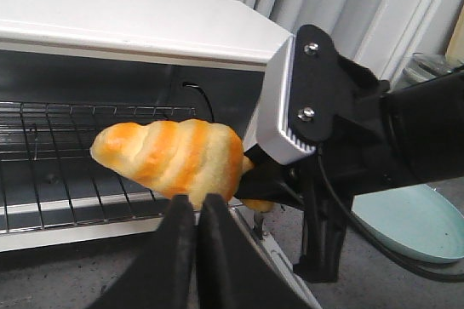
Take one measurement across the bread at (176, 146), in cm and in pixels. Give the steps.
Actual size ~ 6.2 cm
Edge pixels: (154, 192), (190, 119)
Apparent size = sqrt((190 - 154)**2 + (192 - 119)**2) = 81 px
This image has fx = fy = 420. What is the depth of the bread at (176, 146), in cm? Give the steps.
Depth = focal length * actual size / apparent size = 420 * 6.2 / 81 = 32.1 cm
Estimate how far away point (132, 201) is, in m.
0.401
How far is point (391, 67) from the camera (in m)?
1.007
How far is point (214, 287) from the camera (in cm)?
7.3
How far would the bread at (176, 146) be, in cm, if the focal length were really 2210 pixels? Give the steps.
Depth = focal length * actual size / apparent size = 2210 * 6.2 / 81 = 169.2 cm
